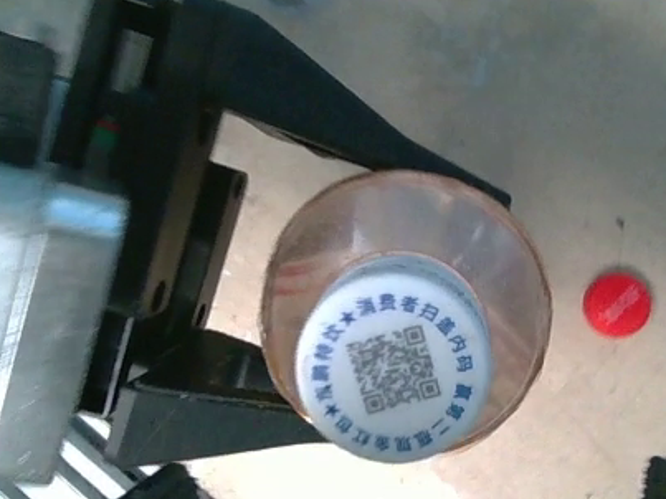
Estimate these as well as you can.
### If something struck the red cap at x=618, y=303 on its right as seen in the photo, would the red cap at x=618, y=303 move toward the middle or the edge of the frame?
the middle

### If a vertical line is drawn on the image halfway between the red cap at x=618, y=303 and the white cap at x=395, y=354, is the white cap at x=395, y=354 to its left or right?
left

